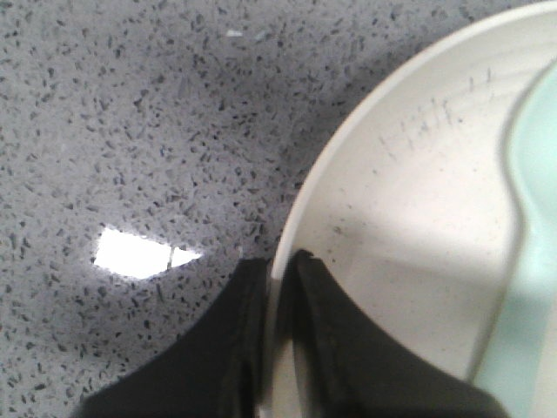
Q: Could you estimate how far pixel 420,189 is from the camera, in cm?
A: around 14.1 centimeters
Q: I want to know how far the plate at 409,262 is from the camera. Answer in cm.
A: around 14.3 centimeters
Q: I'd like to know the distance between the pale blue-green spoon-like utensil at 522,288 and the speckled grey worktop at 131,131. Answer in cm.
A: around 13.8 centimeters
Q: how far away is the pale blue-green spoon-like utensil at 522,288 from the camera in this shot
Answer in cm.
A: around 14.3 centimeters
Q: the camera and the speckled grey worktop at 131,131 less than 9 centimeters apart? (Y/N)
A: N
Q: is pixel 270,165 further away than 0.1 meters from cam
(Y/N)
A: Y
